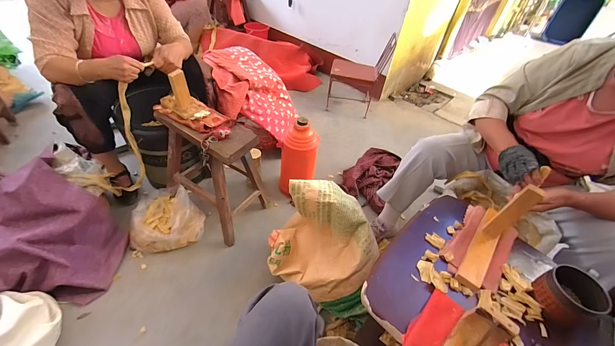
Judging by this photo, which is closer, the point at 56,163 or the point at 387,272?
the point at 387,272

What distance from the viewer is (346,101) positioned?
80.13 inches

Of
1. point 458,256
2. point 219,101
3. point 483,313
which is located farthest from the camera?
point 219,101

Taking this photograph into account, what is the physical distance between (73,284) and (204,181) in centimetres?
60.7

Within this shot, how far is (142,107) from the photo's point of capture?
45.12 inches

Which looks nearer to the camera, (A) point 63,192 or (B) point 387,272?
(B) point 387,272

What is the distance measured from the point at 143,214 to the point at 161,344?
1.457 ft

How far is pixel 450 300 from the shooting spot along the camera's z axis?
538 millimetres

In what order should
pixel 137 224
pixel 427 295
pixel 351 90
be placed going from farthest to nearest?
pixel 351 90
pixel 137 224
pixel 427 295

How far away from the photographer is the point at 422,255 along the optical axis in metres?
0.610

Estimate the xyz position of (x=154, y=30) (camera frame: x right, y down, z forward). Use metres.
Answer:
(-0.624, -0.581, 1.112)

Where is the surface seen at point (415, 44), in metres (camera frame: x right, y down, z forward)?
(0.810, -0.967, 2.046)

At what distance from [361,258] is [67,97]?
1.072 metres

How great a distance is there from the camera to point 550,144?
826mm

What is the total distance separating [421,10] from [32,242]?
2.369 metres

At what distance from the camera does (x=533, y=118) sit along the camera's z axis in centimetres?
82.3

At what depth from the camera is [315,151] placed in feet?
3.798

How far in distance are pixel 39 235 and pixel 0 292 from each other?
17.0 centimetres

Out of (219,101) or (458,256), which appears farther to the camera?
(219,101)

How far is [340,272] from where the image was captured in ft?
2.634

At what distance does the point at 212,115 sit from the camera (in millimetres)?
933

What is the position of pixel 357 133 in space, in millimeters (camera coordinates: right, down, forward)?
(316, -247, 1706)

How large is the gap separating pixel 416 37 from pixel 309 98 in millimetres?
927
